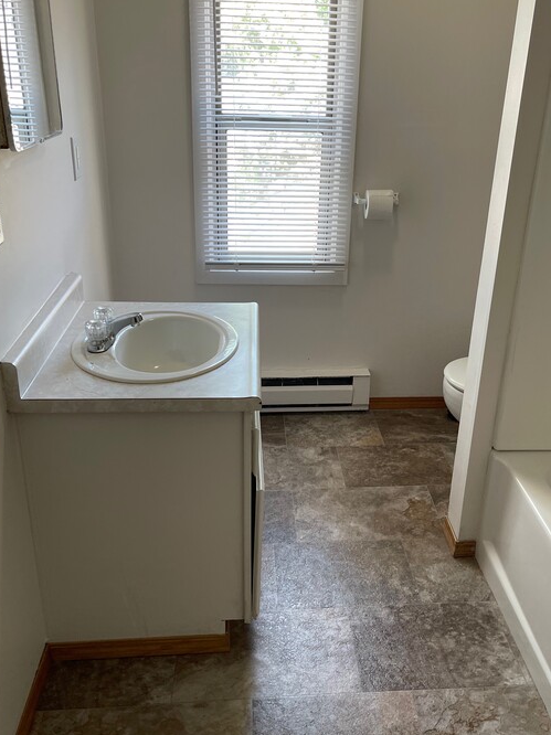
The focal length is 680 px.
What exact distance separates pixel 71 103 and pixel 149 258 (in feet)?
2.96

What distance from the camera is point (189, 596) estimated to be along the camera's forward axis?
195 cm

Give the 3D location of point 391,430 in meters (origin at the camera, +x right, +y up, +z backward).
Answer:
(0.55, -0.30, -3.22)

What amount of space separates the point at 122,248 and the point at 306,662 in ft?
6.35

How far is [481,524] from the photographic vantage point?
7.60ft

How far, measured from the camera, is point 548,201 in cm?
185

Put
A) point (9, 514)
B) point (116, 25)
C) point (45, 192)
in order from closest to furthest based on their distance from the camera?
point (9, 514) < point (45, 192) < point (116, 25)

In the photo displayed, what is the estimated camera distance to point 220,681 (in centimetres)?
192

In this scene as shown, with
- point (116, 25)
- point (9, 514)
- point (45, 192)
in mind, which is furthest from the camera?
point (116, 25)

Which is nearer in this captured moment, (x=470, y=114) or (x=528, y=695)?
(x=528, y=695)

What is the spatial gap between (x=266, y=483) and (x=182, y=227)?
1.20 meters

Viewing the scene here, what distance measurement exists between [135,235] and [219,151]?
53 cm

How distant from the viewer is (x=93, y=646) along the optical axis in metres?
1.99

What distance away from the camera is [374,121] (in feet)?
9.50

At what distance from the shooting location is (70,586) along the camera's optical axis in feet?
6.27

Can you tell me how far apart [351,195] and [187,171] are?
2.42 feet

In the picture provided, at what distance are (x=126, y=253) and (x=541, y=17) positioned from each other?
2.00 metres

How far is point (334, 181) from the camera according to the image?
2.99 metres

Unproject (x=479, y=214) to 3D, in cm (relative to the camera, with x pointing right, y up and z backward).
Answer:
(95, 71, -308)

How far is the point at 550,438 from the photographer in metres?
2.15

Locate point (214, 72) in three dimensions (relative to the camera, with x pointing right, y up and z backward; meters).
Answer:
(-0.25, 1.24, -2.80)

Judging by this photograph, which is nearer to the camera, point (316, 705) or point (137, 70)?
point (316, 705)

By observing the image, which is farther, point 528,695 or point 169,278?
point 169,278
